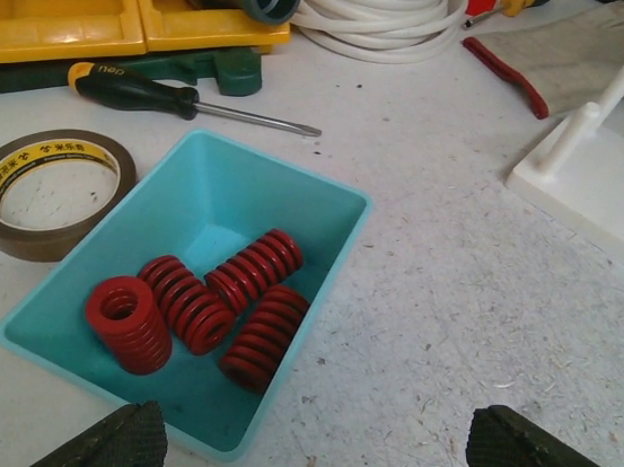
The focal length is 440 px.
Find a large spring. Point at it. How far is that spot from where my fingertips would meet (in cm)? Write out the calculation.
Where the fingertips would meet: pixel (321, 430), depth ≈ 9.5 cm
Large spring: pixel (122, 310), depth ≈ 20.8 cm
Ahead = object depth − fingertip depth = 20.8 − 9.5 = 11.3 cm
Right of the fingertips ≈ -9.4 cm
Down from the fingertips ≈ -1.7 cm
Distance = √(ahead² + right² + down²) = √(11.3² + (-9.4)² + (-1.7)²) = 14.8 cm
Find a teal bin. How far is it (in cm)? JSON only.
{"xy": [217, 192], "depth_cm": 26.8}
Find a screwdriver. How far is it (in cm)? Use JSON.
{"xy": [116, 87], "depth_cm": 32.7}
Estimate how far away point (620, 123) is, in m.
0.417
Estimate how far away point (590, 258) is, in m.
0.317
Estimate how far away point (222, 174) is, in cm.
25.5
